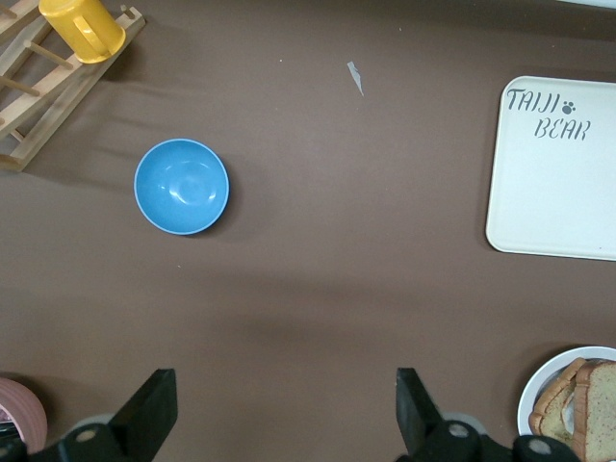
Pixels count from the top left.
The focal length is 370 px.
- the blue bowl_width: 133 mm
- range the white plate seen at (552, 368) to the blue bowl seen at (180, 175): 634 mm
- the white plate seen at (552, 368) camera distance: 563 mm
